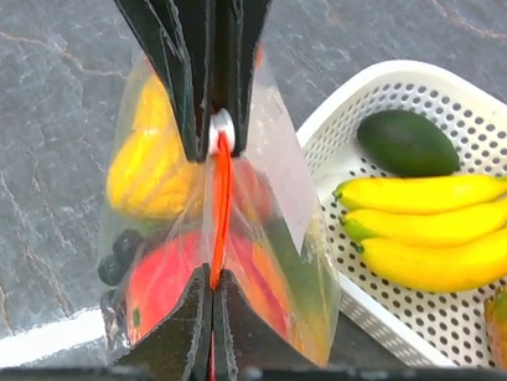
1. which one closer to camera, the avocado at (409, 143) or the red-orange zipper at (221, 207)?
the red-orange zipper
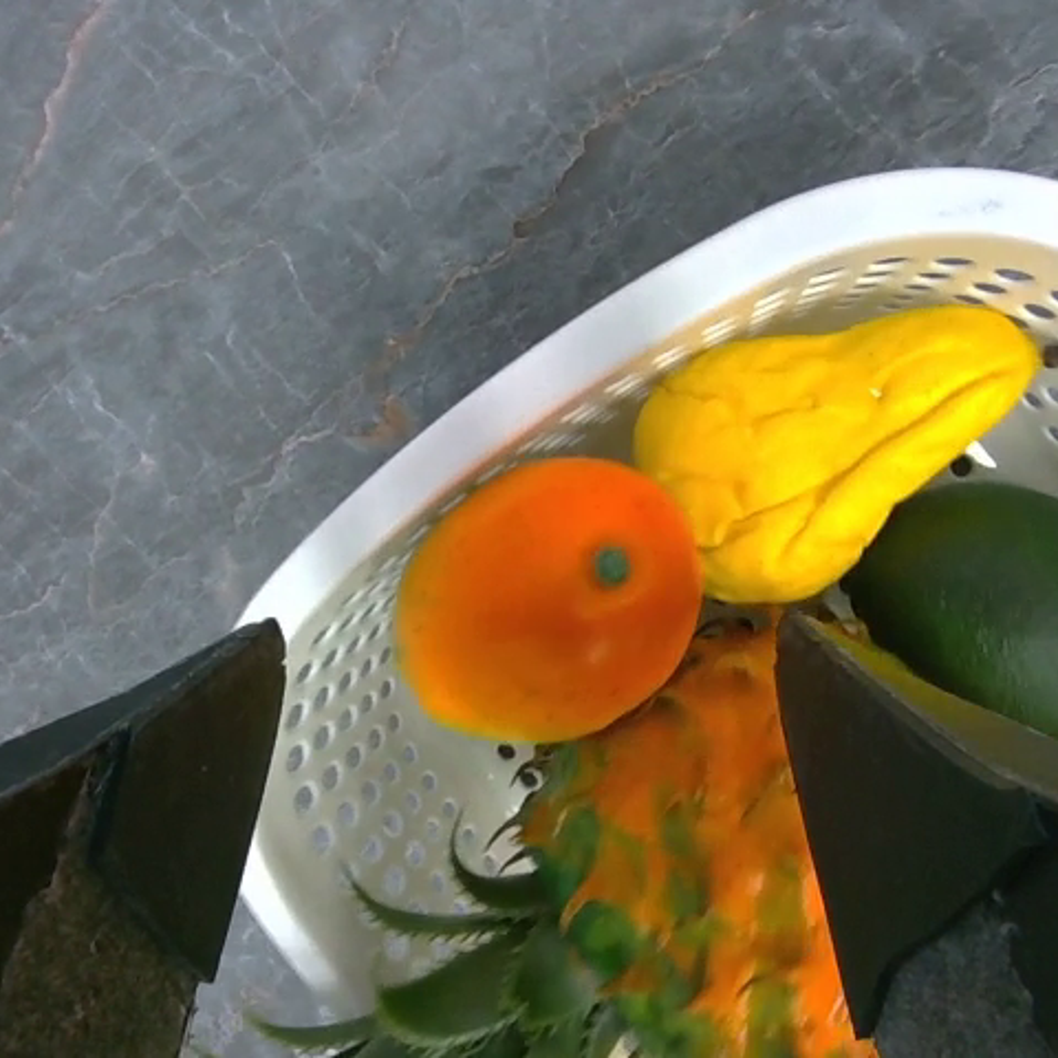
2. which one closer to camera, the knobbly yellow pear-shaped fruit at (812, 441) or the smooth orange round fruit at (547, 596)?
the smooth orange round fruit
